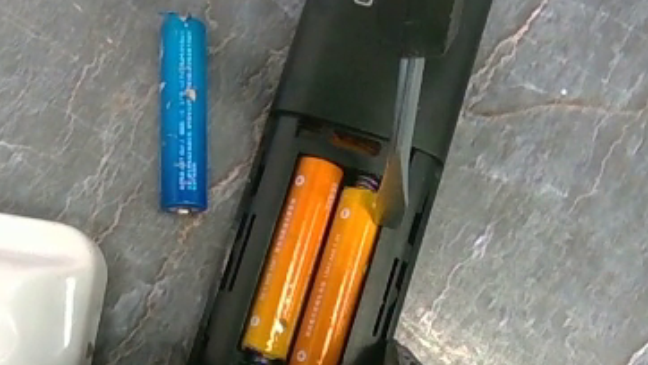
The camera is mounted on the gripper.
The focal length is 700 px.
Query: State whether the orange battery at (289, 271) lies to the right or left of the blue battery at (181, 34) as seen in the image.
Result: right
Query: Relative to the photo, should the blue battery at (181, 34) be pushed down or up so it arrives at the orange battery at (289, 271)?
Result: down
